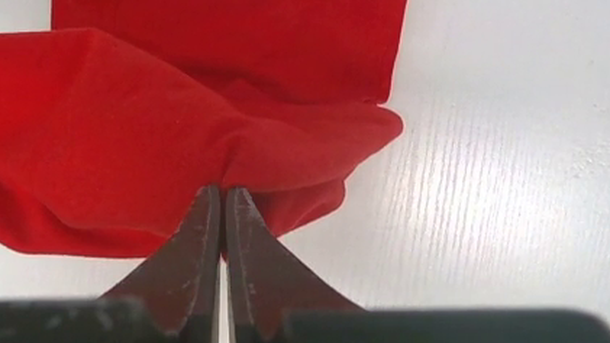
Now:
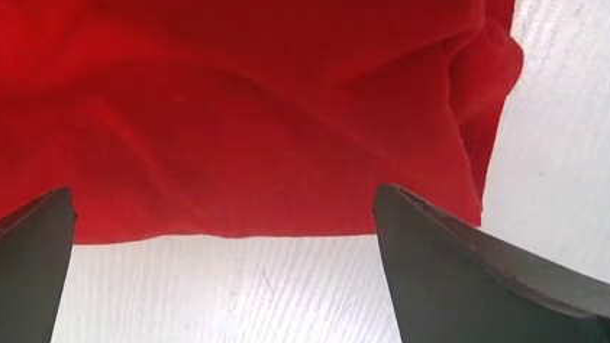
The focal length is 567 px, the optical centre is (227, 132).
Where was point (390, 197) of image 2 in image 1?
on the gripper
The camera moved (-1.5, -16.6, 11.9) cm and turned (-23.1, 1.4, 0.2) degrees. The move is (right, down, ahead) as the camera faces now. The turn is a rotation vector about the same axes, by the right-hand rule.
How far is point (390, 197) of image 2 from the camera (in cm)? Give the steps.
Match in image 1: it moves with the camera, so can't triangulate
Depth by eye ≈ 13.8 cm
